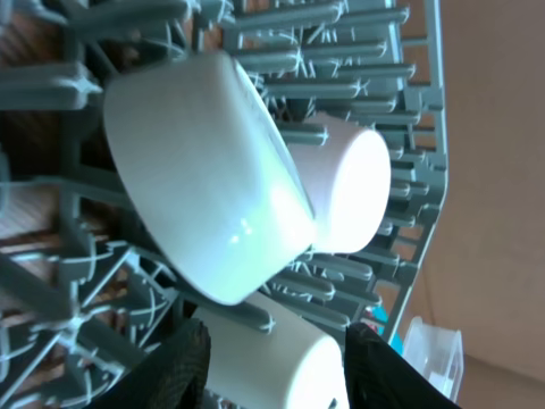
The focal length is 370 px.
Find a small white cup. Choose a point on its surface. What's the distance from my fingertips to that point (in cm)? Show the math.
Where the fingertips would meet: at (274, 336), depth: about 9.5 cm
Small white cup: at (343, 168), depth: about 25.5 cm
Ahead = object depth - fingertip depth = 25.5 - 9.5 = 16.0 cm
Right of the fingertips: about 4.6 cm
Down from the fingertips: about -5.9 cm
Straight-line distance = sqrt(ahead^2 + right^2 + down^2) = sqrt(16.0^2 + 4.6^2 + (-5.9)^2) = 17.7 cm
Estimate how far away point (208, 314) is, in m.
0.24
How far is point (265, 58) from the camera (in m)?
0.20
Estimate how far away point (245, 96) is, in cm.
15.7
